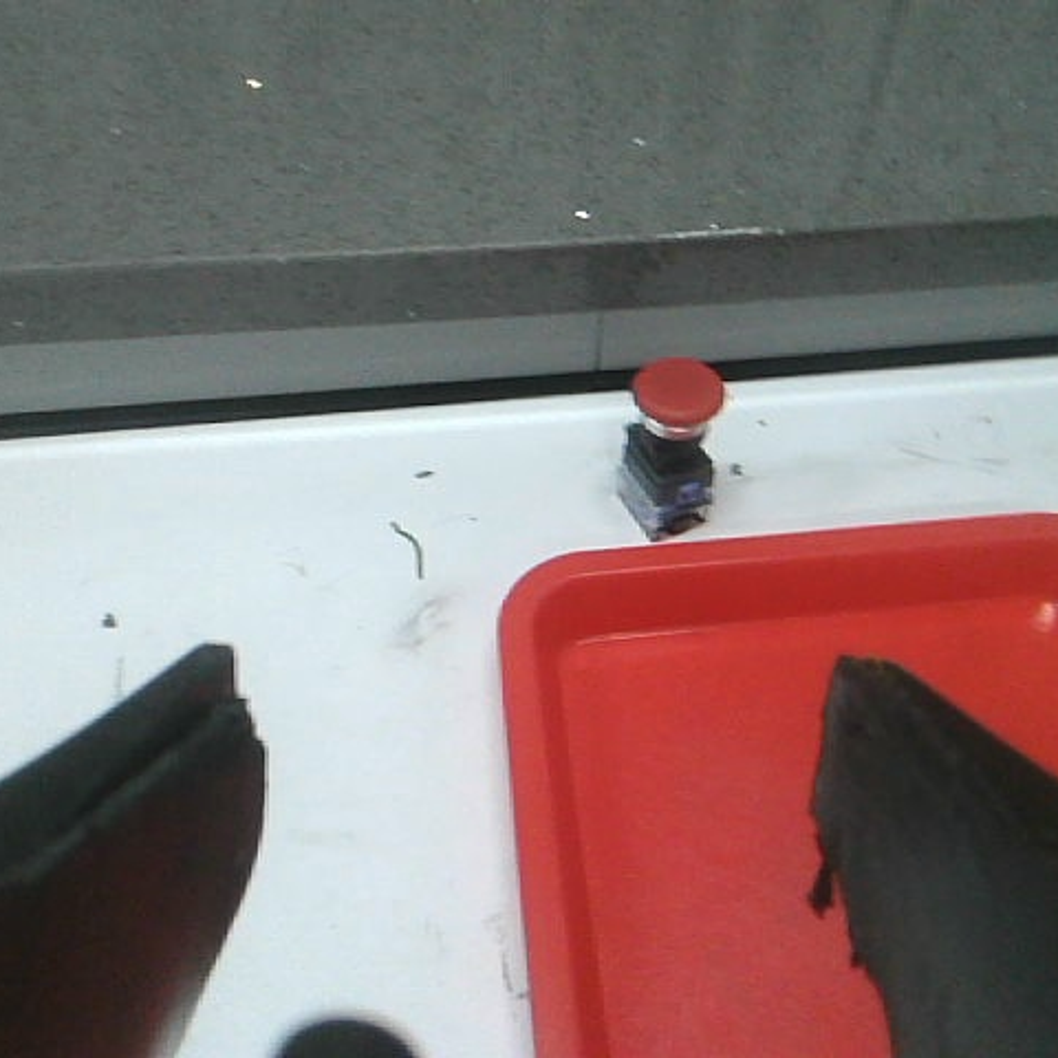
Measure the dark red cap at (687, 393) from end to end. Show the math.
True size: about 3.6 cm
Endpoints: (633, 393), (724, 393)
Size in pixels = 724 - 633 = 91 px
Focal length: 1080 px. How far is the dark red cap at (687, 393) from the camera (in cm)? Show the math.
Distance from the camera = focal length * true size / size in pixels = 1080 * 3.6 / 91 = 42.7 cm
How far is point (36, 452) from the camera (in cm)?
51.6
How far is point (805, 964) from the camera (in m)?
0.356
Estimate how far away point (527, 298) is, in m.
0.492
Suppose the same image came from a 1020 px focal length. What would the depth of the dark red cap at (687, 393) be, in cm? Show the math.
Distance from the camera = focal length * true size / size in pixels = 1020 * 3.6 / 91 = 40.4 cm
